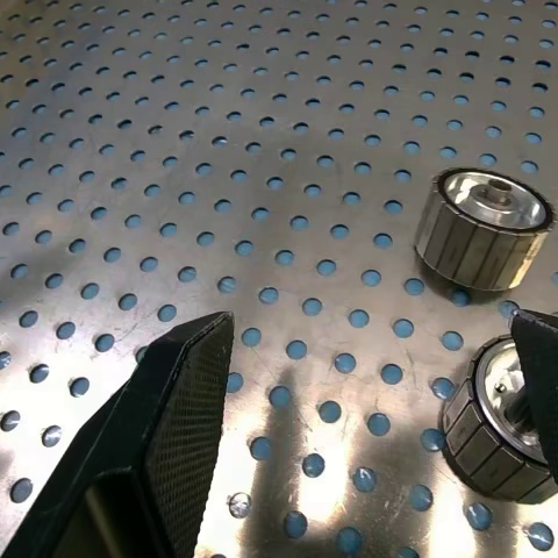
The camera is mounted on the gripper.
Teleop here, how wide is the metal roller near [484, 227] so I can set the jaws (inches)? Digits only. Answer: 1.4
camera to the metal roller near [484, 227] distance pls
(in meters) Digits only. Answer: 0.133
